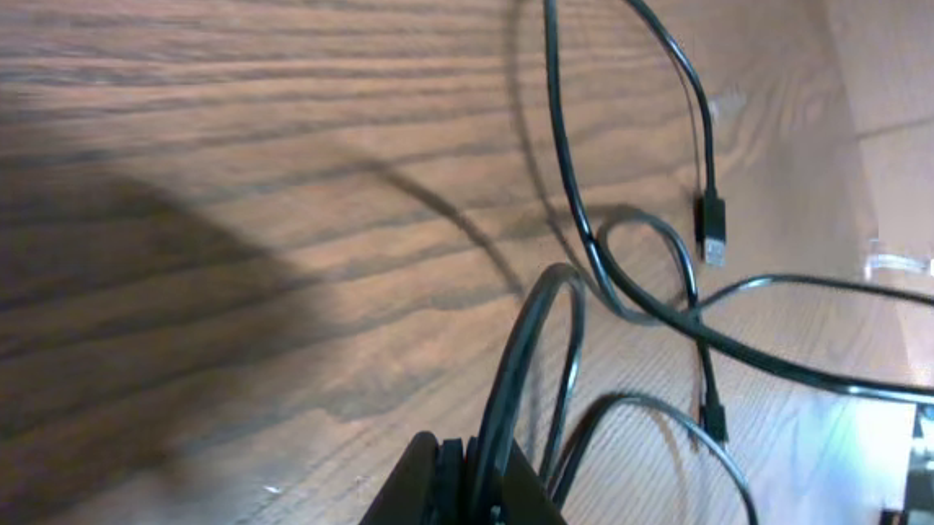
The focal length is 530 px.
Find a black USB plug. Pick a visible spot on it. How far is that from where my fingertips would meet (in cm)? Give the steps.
Where the fingertips would meet: at (460, 461), depth ≈ 9.5 cm
Black USB plug: at (709, 217), depth ≈ 29.1 cm
Forward = object depth - fingertip depth = 29.1 - 9.5 = 19.6 cm
Right of the fingertips ≈ 13.6 cm
Down from the fingertips ≈ -6.5 cm
Total distance = √(forward² + right² + down²) = √(19.6² + 13.6² + (-6.5)²) = 24.7 cm
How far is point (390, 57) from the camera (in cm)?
15.7
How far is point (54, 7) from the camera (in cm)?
10.0
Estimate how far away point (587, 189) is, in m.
0.222
